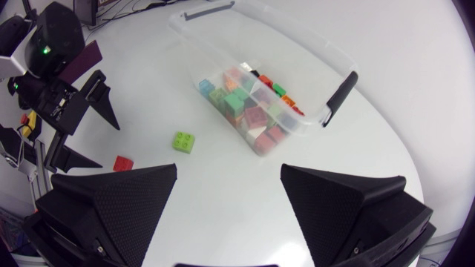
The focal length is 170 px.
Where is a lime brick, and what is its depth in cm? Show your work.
Pixel: (184, 141)
Opposite edges: (180, 151), (186, 132)
Size in pixels = √((186 − 180)² + (151 − 132)²) = 20 px
Actual size ≈ 3.6 cm
Distance = focal length × actual size ÷ size in pixels = 170 × 3.6 ÷ 20 = 30.6 cm
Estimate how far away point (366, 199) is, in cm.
3.5
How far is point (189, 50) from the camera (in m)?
0.264
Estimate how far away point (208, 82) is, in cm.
29.4
